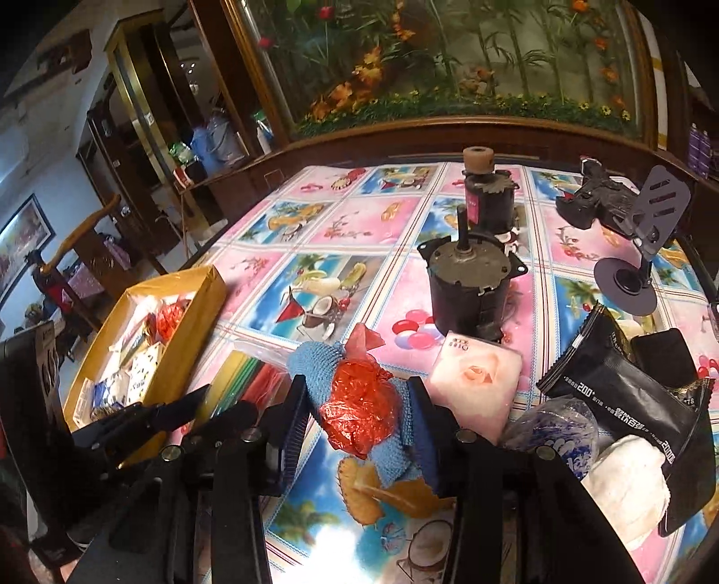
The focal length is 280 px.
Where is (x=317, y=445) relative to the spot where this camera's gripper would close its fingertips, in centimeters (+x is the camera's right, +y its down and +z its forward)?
(-2.7, 5.6, 4.4)

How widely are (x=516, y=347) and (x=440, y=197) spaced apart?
0.265m

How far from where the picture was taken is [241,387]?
0.168m

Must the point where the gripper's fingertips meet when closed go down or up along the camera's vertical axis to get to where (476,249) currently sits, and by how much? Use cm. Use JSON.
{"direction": "up", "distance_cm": 7.9}

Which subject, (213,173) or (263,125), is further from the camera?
(213,173)

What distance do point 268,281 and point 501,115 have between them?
1.129 metres

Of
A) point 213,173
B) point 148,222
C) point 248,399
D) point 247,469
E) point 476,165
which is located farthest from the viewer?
point 148,222

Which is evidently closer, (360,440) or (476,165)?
(360,440)

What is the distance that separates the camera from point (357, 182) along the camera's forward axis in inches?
19.23

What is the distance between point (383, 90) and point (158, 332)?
1.259 metres

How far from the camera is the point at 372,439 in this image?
0.099m

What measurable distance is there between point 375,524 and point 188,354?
24.0 cm

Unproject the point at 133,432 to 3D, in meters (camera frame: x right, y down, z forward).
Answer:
(-0.152, 0.083, 0.129)

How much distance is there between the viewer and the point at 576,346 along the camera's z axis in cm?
13.9

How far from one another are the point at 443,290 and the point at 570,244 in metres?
0.204

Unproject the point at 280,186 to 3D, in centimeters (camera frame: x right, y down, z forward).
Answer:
(-16.5, -27.3, 55.0)

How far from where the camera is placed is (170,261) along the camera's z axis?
8.972 ft

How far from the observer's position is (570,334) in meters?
0.168

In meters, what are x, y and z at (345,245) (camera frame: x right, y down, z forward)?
(-0.012, -0.080, 0.334)

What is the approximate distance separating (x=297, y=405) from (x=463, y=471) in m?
0.063

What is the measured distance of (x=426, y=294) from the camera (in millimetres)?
240

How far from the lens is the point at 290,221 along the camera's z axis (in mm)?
440

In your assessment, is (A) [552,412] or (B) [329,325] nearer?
(A) [552,412]

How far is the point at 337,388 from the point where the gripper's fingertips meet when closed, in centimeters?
2.4

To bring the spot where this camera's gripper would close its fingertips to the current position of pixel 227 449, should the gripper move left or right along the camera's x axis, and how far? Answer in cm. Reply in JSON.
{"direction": "left", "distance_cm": 3.9}

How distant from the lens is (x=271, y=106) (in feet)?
3.667

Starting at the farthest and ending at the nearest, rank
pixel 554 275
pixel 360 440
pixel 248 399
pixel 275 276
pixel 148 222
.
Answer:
pixel 148 222 → pixel 275 276 → pixel 554 275 → pixel 248 399 → pixel 360 440
